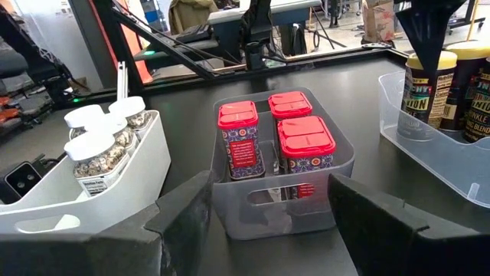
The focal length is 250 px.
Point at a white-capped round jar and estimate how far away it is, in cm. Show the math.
Position in the image: (128, 107)
Opposite edges: (120, 100), (148, 125)
Apparent size = sqrt((148 - 120)^2 + (125 - 100)^2) = 38 px
Actual size: about 5.3 cm
Depth = focal length * actual size / apparent size = 250 * 5.3 / 38 = 34.9 cm
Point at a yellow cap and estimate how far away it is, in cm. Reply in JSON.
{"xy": [448, 57], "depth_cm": 28.8}
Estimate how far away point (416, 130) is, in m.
0.32
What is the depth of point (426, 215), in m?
0.07
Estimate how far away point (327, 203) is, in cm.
23.4
